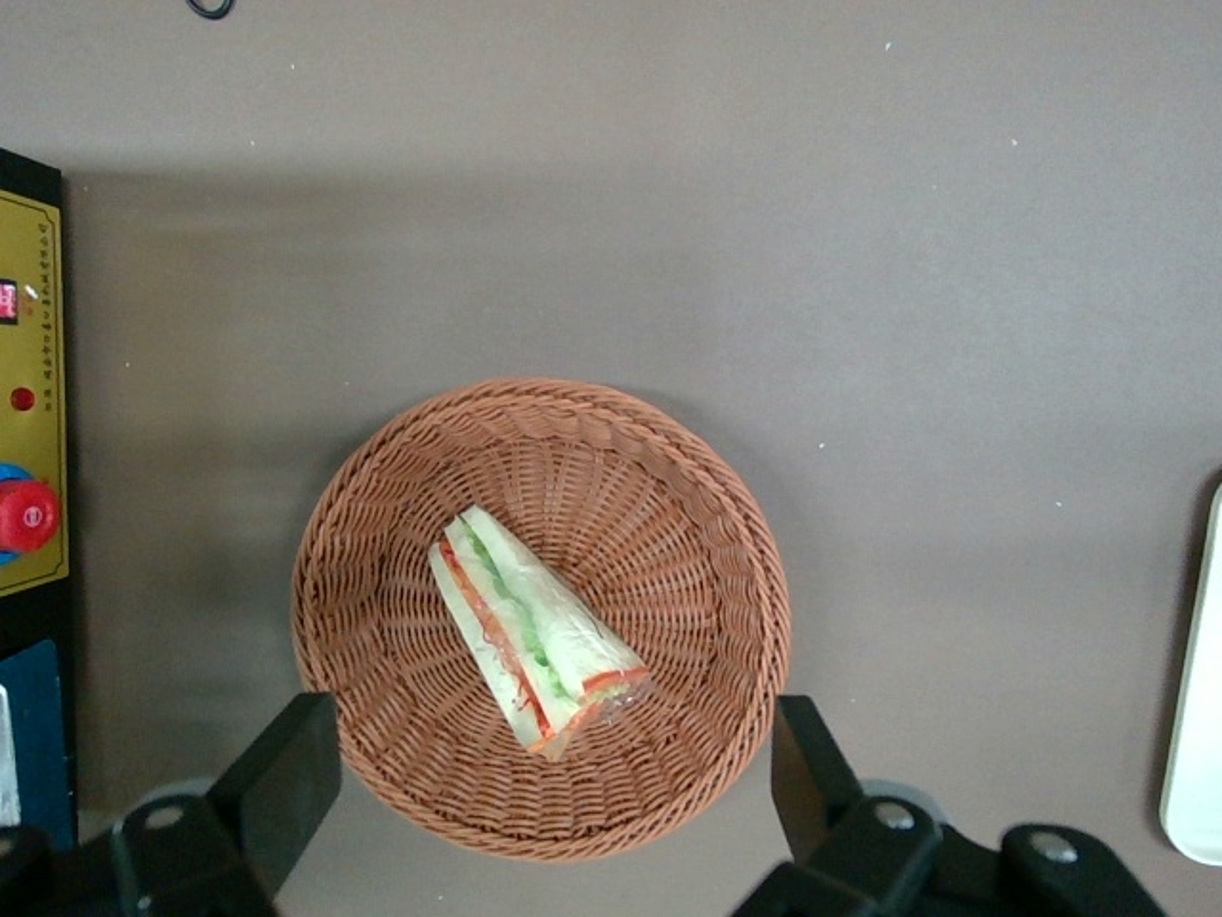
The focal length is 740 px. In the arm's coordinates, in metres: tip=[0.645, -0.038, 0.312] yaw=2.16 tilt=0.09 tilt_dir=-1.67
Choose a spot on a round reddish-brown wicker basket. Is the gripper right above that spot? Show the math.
Round reddish-brown wicker basket: at (621, 497)
Going straight down, the gripper lands at: (626, 500)
Gap right in the picture ≈ -0.004 m
Gap up in the picture ≈ 0.001 m
Picture right, in the arm's axes = (cos(yaw), sin(yaw)) = (cos(2.16), sin(2.16)) = (-0.556, 0.831)
Picture up, in the arm's axes = (-sin(yaw), cos(yaw)) = (-0.831, -0.556)
Move = gap right * picture right + gap up * picture up = -0.004 * (-0.556, 0.831) + 0.001 * (-0.831, -0.556) = (0.001, -0.004) m
New position = tip + move = (0.645, -0.038) + (0.001, -0.004) = (0.646, -0.042) m
Length of the move = sqrt(0.001^2 + (-0.004)^2) = 0.004 m
Lined up (within 0.02 m)? 0.004 < 0.02, so yes
